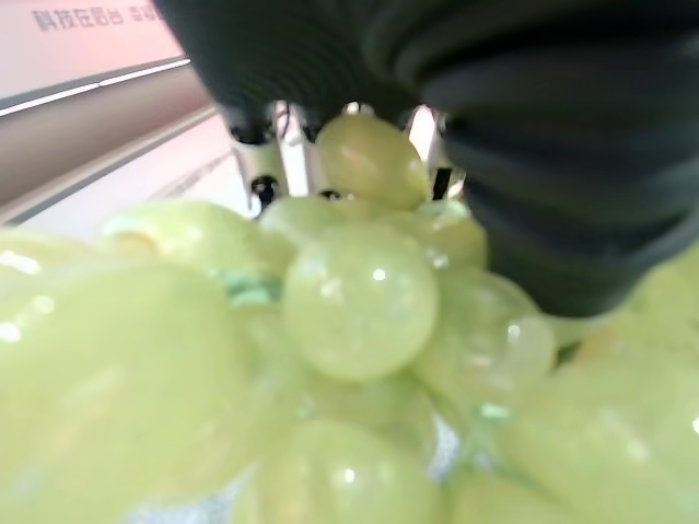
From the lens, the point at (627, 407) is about 0.08m away.
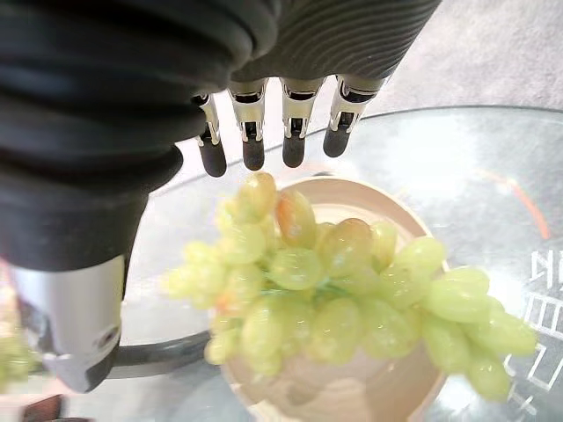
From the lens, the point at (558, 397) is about 0.16m away.
